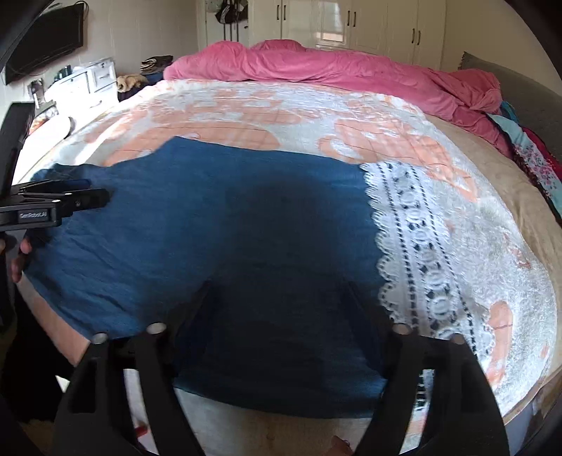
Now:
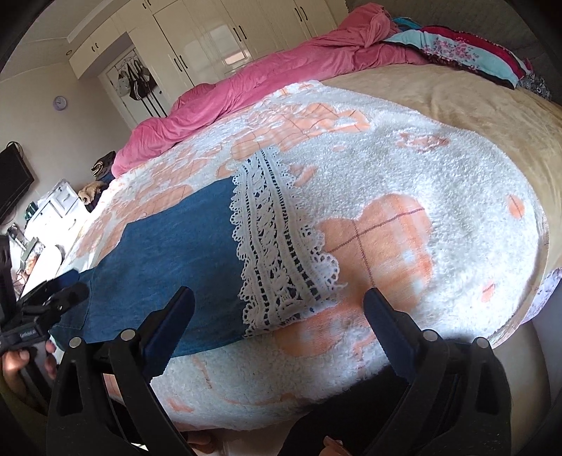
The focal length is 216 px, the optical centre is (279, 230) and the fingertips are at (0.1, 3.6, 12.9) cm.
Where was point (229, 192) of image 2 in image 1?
[360, 188]
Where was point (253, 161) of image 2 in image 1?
[398, 173]
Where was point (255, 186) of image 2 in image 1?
[408, 211]
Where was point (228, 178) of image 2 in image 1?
[354, 167]
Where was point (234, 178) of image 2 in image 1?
[367, 175]
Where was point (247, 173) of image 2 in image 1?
[385, 180]
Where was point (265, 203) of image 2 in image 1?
[426, 250]
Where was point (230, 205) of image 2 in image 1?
[366, 210]
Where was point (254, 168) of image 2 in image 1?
[400, 183]
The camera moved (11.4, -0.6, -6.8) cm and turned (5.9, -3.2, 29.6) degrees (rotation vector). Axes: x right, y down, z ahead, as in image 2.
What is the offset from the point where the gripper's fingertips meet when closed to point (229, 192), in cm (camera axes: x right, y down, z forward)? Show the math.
In image 1: (360, 188)
Lens distortion: small
Without the rotation = (360, 188) rotated by (-5.9, 3.2, -29.6) degrees = (346, 172)
Shift in x = 346 - 229 = 117 px
Pixels from centre = 346 - 279 = 67 px
Depth = (focal length * move right - pixels from centre * move ahead) / shift = (216 * 11.4 - 67 * (-6.8)) / 117 = (2462.4 - (-455.6)) / 117 = 2918 / 117 = 24.9 cm
Right of the camera ~ -5.9 cm
Down from the camera ~ -4.6 cm
Offset = (right, down, depth) - fingertips = (-5.9, -4.6, 24.9) - (0.1, 3.6, 12.9) = (-6.0, -8.2, 12.0) cm
Would the fingertips close on that exact spot? no
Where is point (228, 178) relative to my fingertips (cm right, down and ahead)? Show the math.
In image 1: (354, 167)
Lens distortion: small
Without the rotation = (354, 167) rotated by (-5.9, 3.2, -29.6) degrees = (330, 158)
Shift in x = 330 - 228 = 102 px
Pixels from centre = 330 - 279 = 51 px
Depth = (focal length * move right - pixels from centre * move ahead) / shift = (216 * 11.4 - 51 * (-6.8)) / 102 = (2462.4 - (-346.8)) / 102 = 2809.2 / 102 = 27.5 cm
Right of the camera ~ -6.7 cm
Down from the camera ~ -7.0 cm
Offset = (right, down, depth) - fingertips = (-6.7, -7.0, 27.5) - (0.1, 3.6, 12.9) = (-6.8, -10.6, 14.6) cm
Would the fingertips close on that exact spot? no
